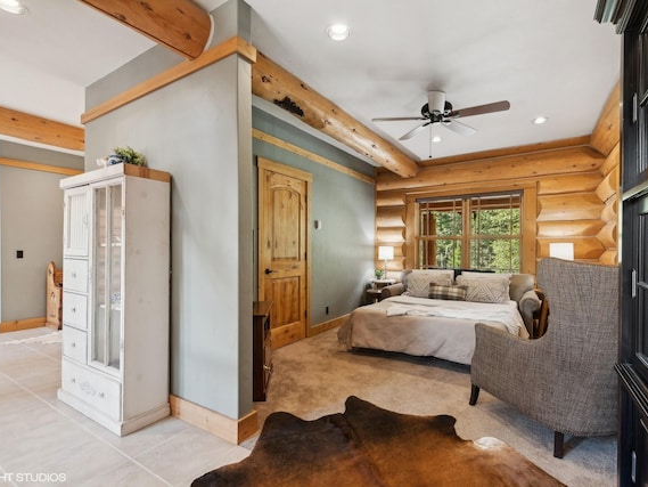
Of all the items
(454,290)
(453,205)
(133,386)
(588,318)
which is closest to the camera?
(588,318)

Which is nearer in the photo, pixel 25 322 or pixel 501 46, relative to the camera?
pixel 501 46

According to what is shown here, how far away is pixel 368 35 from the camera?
2.44 meters

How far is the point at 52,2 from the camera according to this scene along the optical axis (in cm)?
221

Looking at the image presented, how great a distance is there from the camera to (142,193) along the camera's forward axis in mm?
2357

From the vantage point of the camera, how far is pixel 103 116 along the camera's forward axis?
10.2 ft

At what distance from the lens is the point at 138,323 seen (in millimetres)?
2322

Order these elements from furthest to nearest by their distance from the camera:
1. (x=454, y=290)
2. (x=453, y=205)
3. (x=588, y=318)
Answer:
(x=453, y=205) → (x=454, y=290) → (x=588, y=318)

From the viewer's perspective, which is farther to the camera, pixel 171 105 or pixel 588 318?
pixel 171 105

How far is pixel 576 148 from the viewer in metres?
4.74

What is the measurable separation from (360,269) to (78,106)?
14.5ft

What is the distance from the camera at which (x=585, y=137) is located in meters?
4.56

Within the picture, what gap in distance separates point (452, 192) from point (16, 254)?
6.72 meters

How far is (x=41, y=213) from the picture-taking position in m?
5.21

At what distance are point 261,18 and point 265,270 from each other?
2496 mm

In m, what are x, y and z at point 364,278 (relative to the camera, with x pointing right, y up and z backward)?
(0.75, -0.63, -6.03)

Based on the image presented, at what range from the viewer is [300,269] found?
14.8ft

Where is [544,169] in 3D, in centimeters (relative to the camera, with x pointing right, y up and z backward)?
(334, 112, -495)

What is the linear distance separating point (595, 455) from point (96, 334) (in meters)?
3.40

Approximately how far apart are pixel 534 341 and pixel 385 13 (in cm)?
234

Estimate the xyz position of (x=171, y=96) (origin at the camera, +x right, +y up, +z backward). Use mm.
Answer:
(-1118, 1083, -2532)

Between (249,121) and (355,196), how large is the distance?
12.1ft

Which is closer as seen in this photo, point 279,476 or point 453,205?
point 279,476
